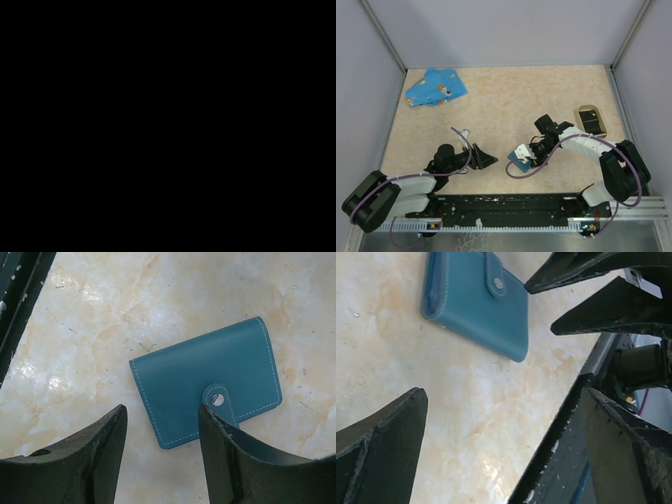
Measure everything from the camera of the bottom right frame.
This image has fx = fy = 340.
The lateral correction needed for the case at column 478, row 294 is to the left.
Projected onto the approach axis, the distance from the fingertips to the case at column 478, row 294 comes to 11.2 centimeters.
